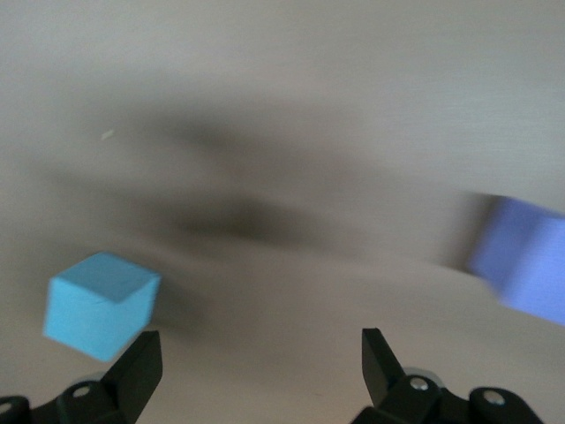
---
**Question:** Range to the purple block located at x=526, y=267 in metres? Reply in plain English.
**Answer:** The photo places the purple block located at x=526, y=267 at a depth of 0.199 m.

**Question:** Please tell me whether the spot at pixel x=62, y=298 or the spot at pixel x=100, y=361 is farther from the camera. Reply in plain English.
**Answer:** Given the spot at pixel x=62, y=298 and the spot at pixel x=100, y=361, the farther one from the lens is the spot at pixel x=100, y=361.

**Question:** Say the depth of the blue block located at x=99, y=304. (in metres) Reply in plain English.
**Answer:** The blue block located at x=99, y=304 is at a depth of 0.269 m.

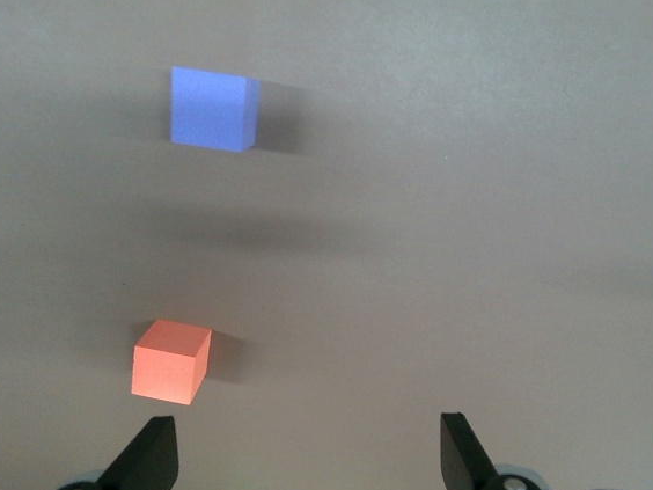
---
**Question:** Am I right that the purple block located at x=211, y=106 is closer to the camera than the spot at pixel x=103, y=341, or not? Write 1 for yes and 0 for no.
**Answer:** 1

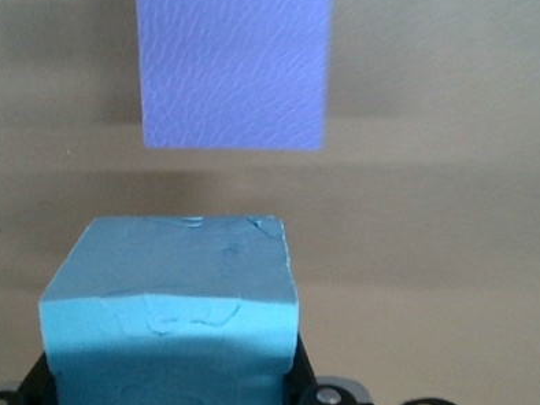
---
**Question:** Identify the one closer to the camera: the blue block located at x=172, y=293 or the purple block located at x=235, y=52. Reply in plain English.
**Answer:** From the camera's viewpoint, the closer of the blue block located at x=172, y=293 and the purple block located at x=235, y=52 is the blue block.

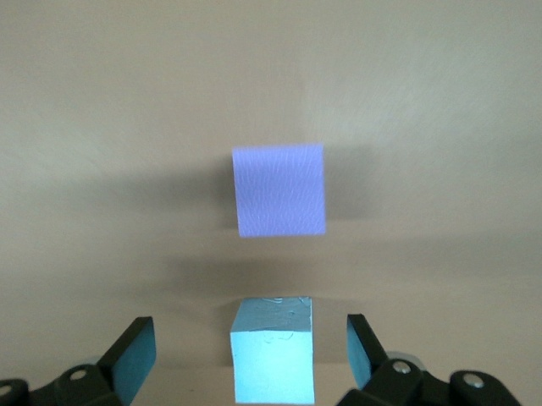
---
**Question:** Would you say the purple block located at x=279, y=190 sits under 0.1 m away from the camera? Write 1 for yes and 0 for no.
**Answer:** 0

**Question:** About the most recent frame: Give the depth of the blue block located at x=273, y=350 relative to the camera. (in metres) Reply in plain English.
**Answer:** Looking through the camera, the blue block located at x=273, y=350 is about 0.232 m away.

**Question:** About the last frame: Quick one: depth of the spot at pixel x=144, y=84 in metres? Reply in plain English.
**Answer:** The camera's distance to the spot at pixel x=144, y=84 comes out to 0.274 m.

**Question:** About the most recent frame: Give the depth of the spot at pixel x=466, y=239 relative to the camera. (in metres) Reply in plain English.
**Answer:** The spot at pixel x=466, y=239 sits 0.273 m from the camera.

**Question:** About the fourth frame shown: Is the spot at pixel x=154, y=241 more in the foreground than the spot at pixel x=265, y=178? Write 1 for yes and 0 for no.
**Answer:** 0

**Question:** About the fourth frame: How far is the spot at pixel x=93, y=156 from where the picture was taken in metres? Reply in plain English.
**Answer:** As far as I can tell, the spot at pixel x=93, y=156 is 0.289 m from the camera.

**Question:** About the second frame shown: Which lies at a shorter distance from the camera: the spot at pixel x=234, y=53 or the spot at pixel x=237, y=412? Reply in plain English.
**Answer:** Between the spot at pixel x=237, y=412 and the spot at pixel x=234, y=53, the nearer to the camera turns out to be the spot at pixel x=234, y=53.

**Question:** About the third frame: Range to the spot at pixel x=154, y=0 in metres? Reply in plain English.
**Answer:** As far as I can tell, the spot at pixel x=154, y=0 is 0.154 m from the camera.

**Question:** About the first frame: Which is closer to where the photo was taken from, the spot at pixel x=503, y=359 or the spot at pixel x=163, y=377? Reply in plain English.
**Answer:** Of the spot at pixel x=503, y=359 and the spot at pixel x=163, y=377, nearest the camera position is the spot at pixel x=503, y=359.

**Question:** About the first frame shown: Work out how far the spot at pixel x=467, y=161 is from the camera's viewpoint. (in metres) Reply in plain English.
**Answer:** Along the camera's viewing axis, the spot at pixel x=467, y=161 is 0.246 m out.

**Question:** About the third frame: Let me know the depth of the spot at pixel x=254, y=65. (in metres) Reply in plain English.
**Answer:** The scene depth at the spot at pixel x=254, y=65 is 0.164 m.

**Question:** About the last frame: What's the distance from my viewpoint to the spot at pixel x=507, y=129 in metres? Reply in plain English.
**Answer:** Seen from the camera, the spot at pixel x=507, y=129 lies at a depth of 0.256 m.

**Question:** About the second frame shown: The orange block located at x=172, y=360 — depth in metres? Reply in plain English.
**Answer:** In camera coordinates, the orange block located at x=172, y=360 has a depth of 0.453 m.

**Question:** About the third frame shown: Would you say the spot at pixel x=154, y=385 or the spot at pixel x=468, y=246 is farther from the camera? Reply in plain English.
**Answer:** In terms of distance to the camera, between the spot at pixel x=154, y=385 and the spot at pixel x=468, y=246 the larger belongs to the spot at pixel x=468, y=246.

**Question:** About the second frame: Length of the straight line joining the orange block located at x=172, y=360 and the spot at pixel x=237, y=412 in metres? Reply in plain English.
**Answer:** A straight line from the orange block located at x=172, y=360 to the spot at pixel x=237, y=412 would be 0.134 m long.

